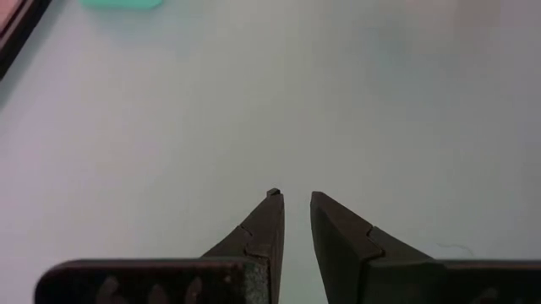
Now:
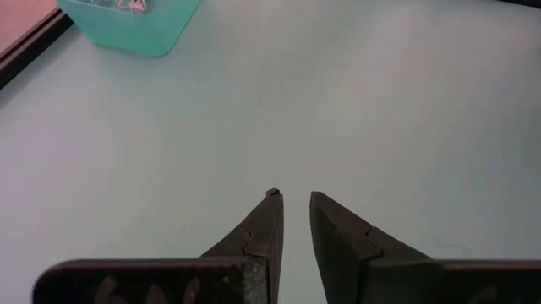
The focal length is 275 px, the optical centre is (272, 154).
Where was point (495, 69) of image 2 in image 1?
out of view
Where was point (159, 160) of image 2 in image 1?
[173, 115]
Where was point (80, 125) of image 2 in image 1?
[90, 93]
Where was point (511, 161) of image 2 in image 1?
out of view
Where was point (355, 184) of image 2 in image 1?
[383, 109]
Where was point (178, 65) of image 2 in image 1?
[175, 13]
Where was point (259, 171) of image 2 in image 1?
[278, 110]
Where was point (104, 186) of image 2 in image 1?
[126, 148]
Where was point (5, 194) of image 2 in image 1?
[38, 169]
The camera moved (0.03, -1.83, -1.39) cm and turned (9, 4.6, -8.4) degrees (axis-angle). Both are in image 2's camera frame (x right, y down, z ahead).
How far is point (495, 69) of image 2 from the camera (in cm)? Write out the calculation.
Match in image 1: out of view, so can't triangulate
Depth ~ 37.4 cm
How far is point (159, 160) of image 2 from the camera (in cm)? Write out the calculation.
Match in image 1: (173, 115)
Lens distortion: small
Without the rotation = (173, 115) rotated by (-9, -4.6, 8.4) degrees = (153, 142)
Parallax in y = 142 - 160 = -18 px
Pixels from centre = 142 - 154 = -12 px
Depth = (focal length * move down - pixels from centre * move ahead) / parallax = (275 * (-1.83) - (-12) * (-1.39)) / (-18) = (-503.25 - 16.68) / (-18) = -519.93 / (-18) = 28.9 cm
